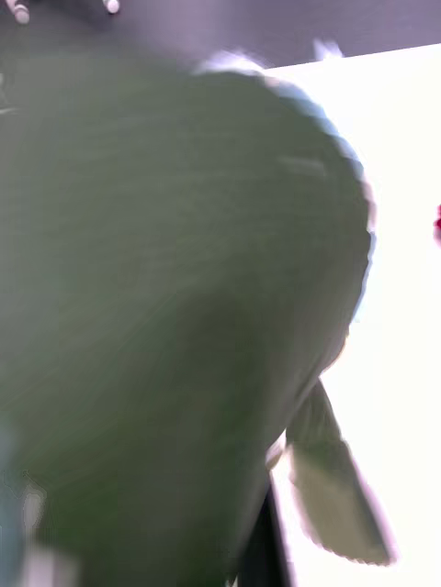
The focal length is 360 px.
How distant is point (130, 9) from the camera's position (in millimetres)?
1527

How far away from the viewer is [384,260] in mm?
365

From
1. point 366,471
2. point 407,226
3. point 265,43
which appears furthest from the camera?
point 265,43

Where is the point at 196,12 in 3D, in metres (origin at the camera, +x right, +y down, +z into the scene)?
(-0.093, -1.172, 1.478)

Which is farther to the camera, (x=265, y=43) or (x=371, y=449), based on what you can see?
(x=265, y=43)

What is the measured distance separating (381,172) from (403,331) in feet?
0.57

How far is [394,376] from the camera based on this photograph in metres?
0.34

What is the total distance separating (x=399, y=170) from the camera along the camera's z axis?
389 millimetres

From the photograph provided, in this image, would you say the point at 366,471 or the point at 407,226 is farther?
the point at 407,226

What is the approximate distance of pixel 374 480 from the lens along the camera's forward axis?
12.13 inches

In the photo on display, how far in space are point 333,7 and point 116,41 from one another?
886mm

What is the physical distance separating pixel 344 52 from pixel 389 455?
4.968 ft

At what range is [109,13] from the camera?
1.53 meters

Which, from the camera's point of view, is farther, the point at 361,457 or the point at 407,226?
the point at 407,226

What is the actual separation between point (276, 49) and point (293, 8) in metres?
0.22

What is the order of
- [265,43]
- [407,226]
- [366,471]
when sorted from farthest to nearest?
[265,43] > [407,226] > [366,471]

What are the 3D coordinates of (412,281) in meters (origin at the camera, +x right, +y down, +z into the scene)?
(0.193, -0.013, 0.357)

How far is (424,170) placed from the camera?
38.5cm

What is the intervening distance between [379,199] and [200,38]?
142.8cm

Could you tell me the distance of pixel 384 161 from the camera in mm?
393

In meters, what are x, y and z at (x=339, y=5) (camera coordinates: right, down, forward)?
(0.478, -1.146, 1.408)

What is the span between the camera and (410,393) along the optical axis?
0.33 metres

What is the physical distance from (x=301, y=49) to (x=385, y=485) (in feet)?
5.08
